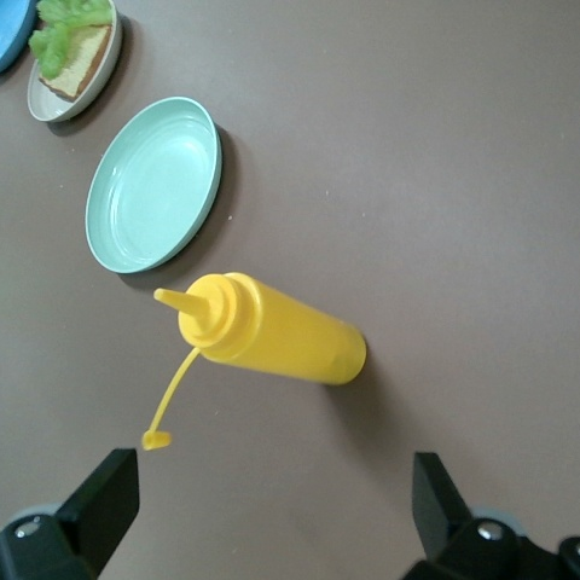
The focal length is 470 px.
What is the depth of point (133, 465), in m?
0.15
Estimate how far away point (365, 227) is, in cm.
37.1
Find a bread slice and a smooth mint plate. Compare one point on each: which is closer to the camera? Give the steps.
Bread slice: pixel (88, 41), depth: about 65.1 cm
Smooth mint plate: pixel (156, 180), depth: about 51.6 cm
Depths: 51.6 < 65.1
Closer: smooth mint plate
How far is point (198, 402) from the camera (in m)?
0.41
